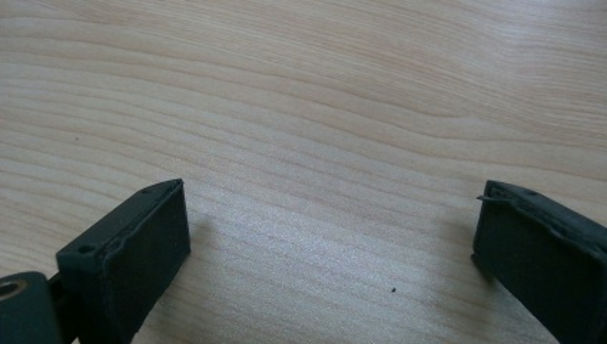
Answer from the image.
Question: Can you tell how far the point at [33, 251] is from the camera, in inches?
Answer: 3.8 inches

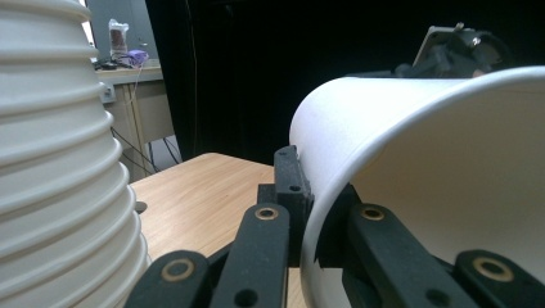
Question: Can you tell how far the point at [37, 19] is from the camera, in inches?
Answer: 3.4 inches

